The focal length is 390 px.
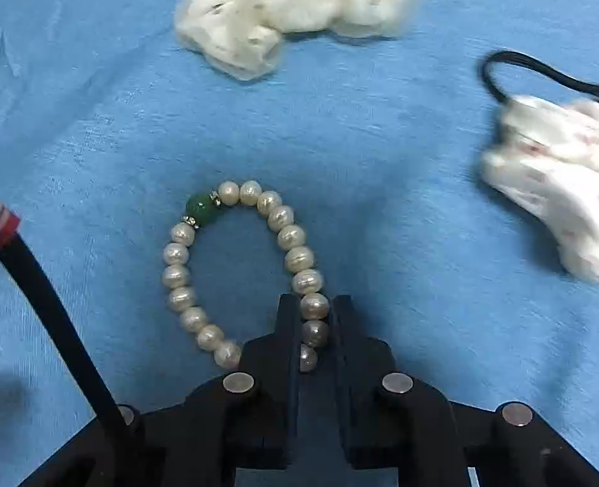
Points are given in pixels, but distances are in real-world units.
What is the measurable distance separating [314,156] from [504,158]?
0.073 m

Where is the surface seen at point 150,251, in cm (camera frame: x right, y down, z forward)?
(-5.9, 0.4, 14.6)

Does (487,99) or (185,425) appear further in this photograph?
(487,99)

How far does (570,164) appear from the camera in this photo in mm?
99

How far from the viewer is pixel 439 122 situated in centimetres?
14.7

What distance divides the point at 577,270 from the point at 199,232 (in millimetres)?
136

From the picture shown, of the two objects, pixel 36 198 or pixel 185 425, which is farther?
pixel 36 198

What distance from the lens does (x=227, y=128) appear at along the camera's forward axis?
0.538 ft

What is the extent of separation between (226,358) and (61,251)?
0.091 metres

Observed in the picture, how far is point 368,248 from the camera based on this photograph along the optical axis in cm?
13.3

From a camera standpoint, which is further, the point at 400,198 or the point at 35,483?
the point at 400,198

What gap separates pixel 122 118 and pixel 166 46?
2.02 inches

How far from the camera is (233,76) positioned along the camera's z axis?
0.175m

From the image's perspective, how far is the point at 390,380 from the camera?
8.2 cm

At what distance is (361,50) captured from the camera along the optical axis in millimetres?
171

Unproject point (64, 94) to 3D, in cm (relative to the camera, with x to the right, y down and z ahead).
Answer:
(-14.2, -8.5, 18.9)

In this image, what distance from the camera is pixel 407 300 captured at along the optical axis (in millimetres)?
125

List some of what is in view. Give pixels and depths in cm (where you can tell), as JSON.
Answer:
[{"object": "pearl bracelet", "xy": [242, 269]}, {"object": "cream scrunchie", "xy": [305, 3], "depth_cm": 15.3}, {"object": "blue cloth", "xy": [444, 370], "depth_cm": 11.6}, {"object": "black band", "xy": [551, 73]}]
